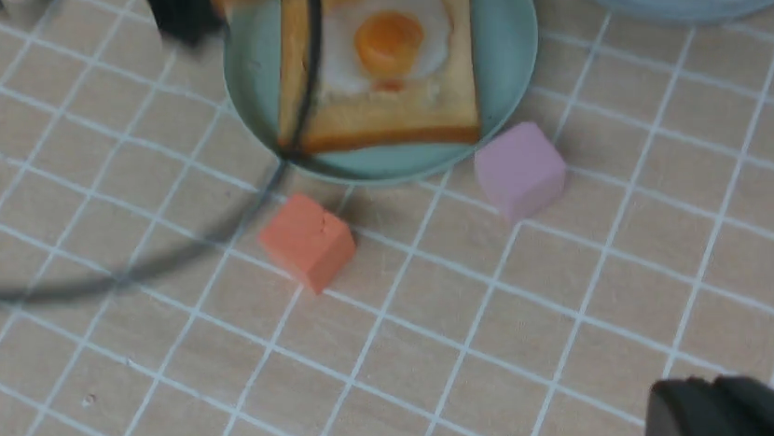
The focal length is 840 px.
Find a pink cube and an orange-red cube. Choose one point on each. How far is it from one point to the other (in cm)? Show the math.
Pink cube: at (518, 168), depth ≈ 43.9 cm
Orange-red cube: at (309, 240), depth ≈ 43.7 cm
Offset across the image ≈ 11.5 cm
Depth offset = 43.9 - 43.7 = 0.2 cm
Straight-line distance = sqrt(offset across the image^2 + depth offset^2) = sqrt(11.5^2 + 0.2^2) = 11.5 cm
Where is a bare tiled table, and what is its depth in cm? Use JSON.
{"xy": [498, 337], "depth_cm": 44.1}
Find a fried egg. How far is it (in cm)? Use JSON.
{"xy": [386, 43], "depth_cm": 48.6}
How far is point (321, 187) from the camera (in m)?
0.487
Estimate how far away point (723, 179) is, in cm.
46.0
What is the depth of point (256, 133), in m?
0.487
